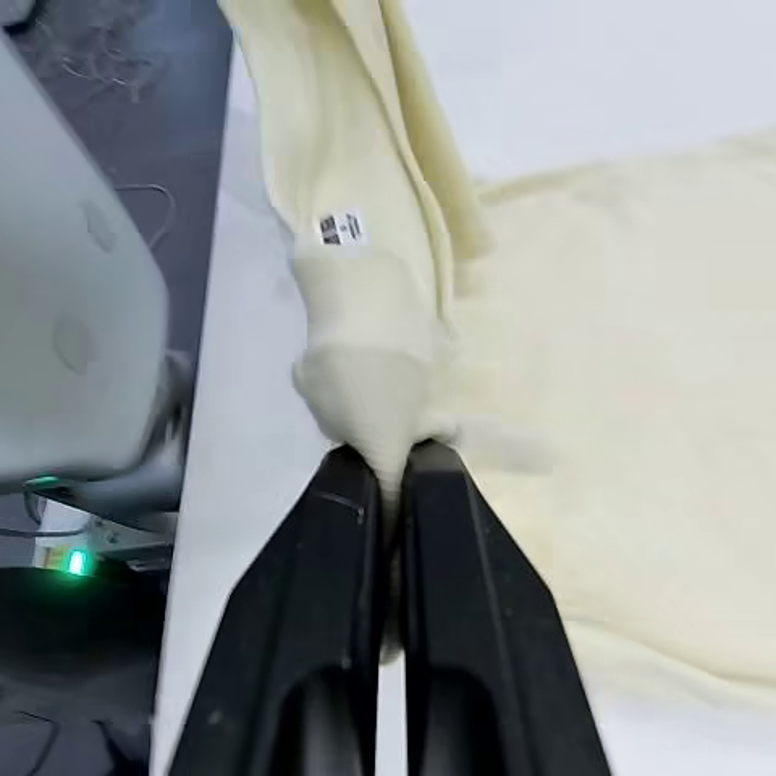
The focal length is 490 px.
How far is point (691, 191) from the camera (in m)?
0.298
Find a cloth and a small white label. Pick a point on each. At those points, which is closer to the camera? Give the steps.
Cloth: pixel (679, 468), depth ~ 22.6 cm
Small white label: pixel (338, 227), depth ~ 13.0 cm
Depths: 13.0 < 22.6
Closer to the camera: small white label
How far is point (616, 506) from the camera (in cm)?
22.2
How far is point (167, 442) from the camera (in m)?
0.280
